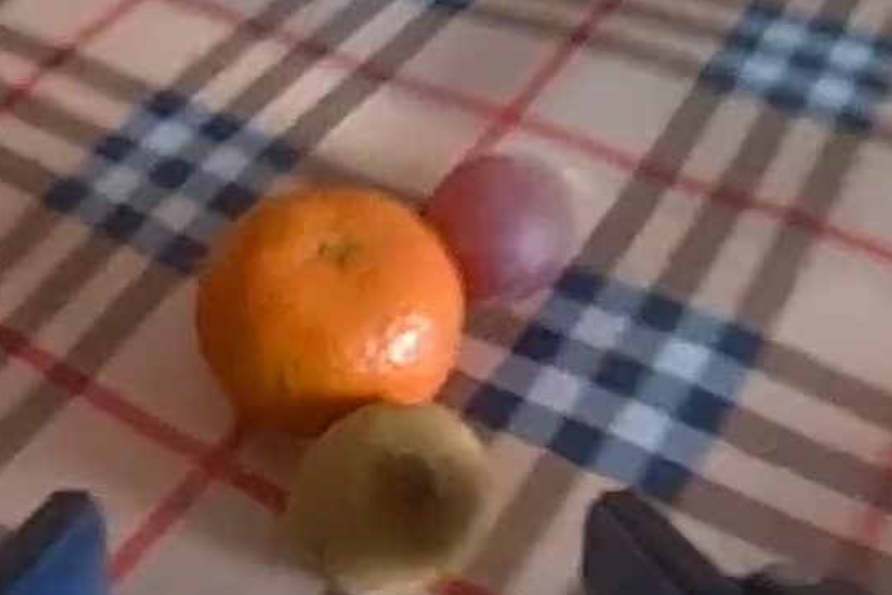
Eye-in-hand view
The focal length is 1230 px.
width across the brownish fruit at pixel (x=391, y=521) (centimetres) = 3.0
